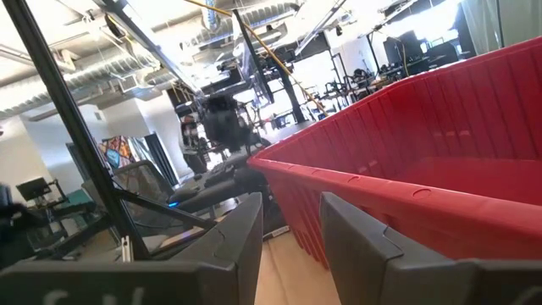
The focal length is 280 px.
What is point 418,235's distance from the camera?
6.23 inches

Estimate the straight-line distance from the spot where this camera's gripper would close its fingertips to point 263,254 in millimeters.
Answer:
520

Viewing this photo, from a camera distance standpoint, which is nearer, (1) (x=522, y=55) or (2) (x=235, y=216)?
(2) (x=235, y=216)

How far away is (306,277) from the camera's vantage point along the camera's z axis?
456 mm

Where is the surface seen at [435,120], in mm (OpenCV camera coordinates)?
(380, -77, 620)

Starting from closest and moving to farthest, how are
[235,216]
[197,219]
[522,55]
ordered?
1. [235,216]
2. [522,55]
3. [197,219]

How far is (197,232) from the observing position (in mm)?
832

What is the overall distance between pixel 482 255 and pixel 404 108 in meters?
0.593

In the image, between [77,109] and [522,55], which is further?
[77,109]

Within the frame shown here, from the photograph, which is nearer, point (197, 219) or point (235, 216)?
point (235, 216)

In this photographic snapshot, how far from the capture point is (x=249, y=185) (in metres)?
0.759

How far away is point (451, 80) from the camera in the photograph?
55.5 centimetres

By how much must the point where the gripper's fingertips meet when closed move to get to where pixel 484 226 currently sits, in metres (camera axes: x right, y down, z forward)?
(0.079, 0.011, 0.003)

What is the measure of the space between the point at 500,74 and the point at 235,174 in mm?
607

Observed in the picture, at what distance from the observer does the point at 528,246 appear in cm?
10.0

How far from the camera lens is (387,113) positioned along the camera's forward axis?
2.111 feet

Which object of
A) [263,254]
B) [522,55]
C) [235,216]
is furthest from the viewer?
[263,254]

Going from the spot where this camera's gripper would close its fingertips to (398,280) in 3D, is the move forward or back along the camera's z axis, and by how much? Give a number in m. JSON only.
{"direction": "back", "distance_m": 0.053}

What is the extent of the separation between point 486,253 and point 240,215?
0.112m

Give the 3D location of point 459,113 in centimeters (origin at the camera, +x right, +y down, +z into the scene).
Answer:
(39.8, -8.6, 56.9)

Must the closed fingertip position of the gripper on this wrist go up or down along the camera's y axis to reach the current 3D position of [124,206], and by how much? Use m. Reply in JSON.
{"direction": "down", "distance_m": 0.120}

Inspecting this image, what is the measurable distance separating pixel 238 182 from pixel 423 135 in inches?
18.88

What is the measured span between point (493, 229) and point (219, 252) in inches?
4.43

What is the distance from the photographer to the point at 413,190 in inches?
5.94

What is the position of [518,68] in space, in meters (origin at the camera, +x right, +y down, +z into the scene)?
(0.412, -0.142, 0.449)

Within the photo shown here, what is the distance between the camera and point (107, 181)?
70.0 centimetres

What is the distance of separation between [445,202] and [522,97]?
19.29 inches
